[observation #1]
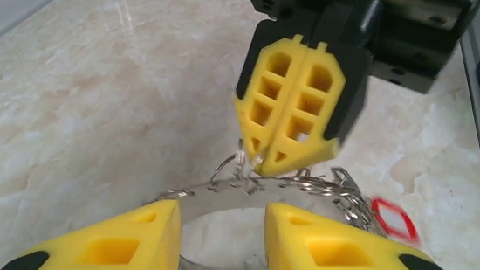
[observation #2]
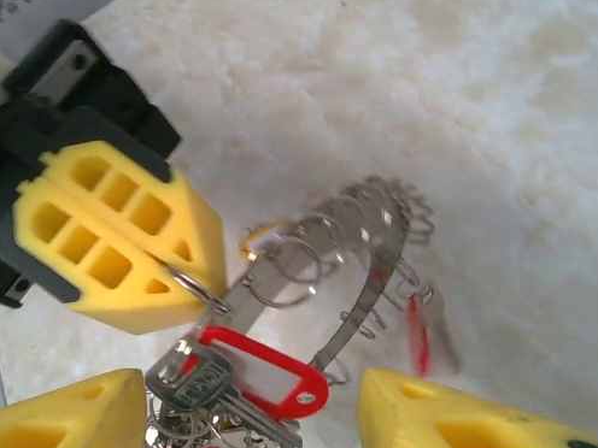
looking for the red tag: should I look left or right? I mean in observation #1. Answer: Right
